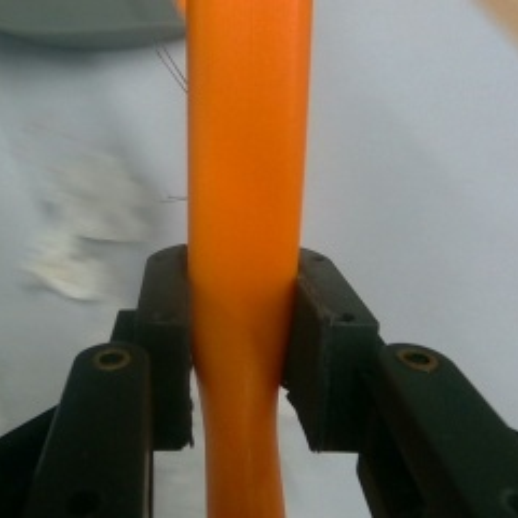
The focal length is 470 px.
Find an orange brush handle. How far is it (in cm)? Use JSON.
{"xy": [249, 35], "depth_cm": 7.7}
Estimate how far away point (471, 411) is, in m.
0.060
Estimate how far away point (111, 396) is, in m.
0.063
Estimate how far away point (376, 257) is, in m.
0.238
